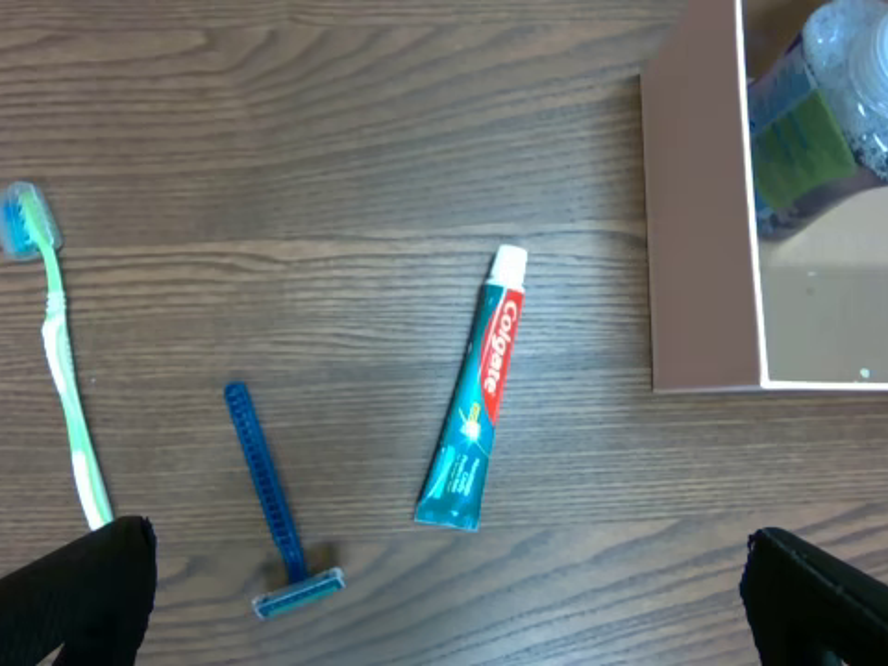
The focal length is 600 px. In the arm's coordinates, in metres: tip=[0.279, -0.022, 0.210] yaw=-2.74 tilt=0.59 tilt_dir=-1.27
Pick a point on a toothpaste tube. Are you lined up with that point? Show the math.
Toothpaste tube: pixel (448, 502)
Where the gripper would land: (421, 455)
Gap right in the image ≈ 0.014 m
Gap up in the image ≈ -0.022 m
Image right, in the arm's axes = (cos(yaw), sin(yaw)) = (cos(-2.74), sin(-2.74)) = (-0.920, -0.391)
Image up, in the arm's axes = (-sin(yaw), cos(yaw)) = (0.391, -0.920)
Move = gap right × image right + gap up × image up = 0.014 × (-0.920, -0.391) + (-0.022) × (0.391, -0.920) = (-0.021, 0.015) m
New position = tip + move = (0.279, -0.022) + (-0.021, 0.015) = (0.258, -0.007) m
Distance to move = √((-0.021)² + 0.015²) = 0.026 m
Lined up (within 0.02 m)? 0.026 ≥ 0.02, so no
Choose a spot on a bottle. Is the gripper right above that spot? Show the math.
Bottle: pixel (851, 113)
Where the gripper would land: (421, 455)
Gap right in the image ≈ 0.169 m
Gap up in the image ≈ 0.143 m
Image right, in the arm's axes = (cos(yaw), sin(yaw)) = (cos(-2.74), sin(-2.74)) = (-0.920, -0.391)
Image up, in the arm's axes = (-sin(yaw), cos(yaw)) = (0.391, -0.920)
Move = gap right × image right + gap up × image up = 0.169 × (-0.920, -0.391) + 0.143 × (0.391, -0.920) = (-0.100, -0.198) m
New position = tip + move = (0.279, -0.022) + (-0.100, -0.198) = (0.179, -0.220) m
Distance to move = √((-0.100)² + (-0.198)²) = 0.222 m
Lined up (within 0.02 m)? 0.222 ≥ 0.02, so no
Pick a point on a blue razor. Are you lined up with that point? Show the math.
Blue razor: pixel (309, 589)
Where the gripper would land: (421, 455)
Gap right in the image ≈ -0.053 m
Gap up in the image ≈ -0.062 m
Image right, in the arm's axes = (cos(yaw), sin(yaw)) = (cos(-2.74), sin(-2.74)) = (-0.920, -0.391)
Image up, in the arm's axes = (-sin(yaw), cos(yaw)) = (0.391, -0.920)
Move = gap right × image right + gap up × image up = -0.053 × (-0.920, -0.391) + (-0.062) × (0.391, -0.920) = (0.025, 0.078) m
New position = tip + move = (0.279, -0.022) + (0.025, 0.078) = (0.304, 0.056) m
Distance to move = √(0.025² + 0.078²) = 0.082 m
Lined up (within 0.02 m)? 0.082 ≥ 0.02, so no
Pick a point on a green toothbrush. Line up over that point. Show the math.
Green toothbrush: pixel (30, 237)
Where the gripper would land: (421, 455)
Gap right in the image ≈ -0.199 m
Gap up in the image ≈ 0.107 m
Image right, in the arm's axes = (cos(yaw), sin(yaw)) = (cos(-2.74), sin(-2.74)) = (-0.920, -0.391)
Image up, in the arm's axes = (-sin(yaw), cos(yaw)) = (0.391, -0.920)
Move = gap right × image right + gap up × image up = -0.199 × (-0.920, -0.391) + 0.107 × (0.391, -0.920) = (0.225, -0.021) m
New position = tip + move = (0.279, -0.022) + (0.225, -0.021) = (0.504, -0.043) m
Distance to move = √(0.225² + (-0.021)²) = 0.226 m
Already lined up (within 0.02 m)? 0.226 ≥ 0.02, so no
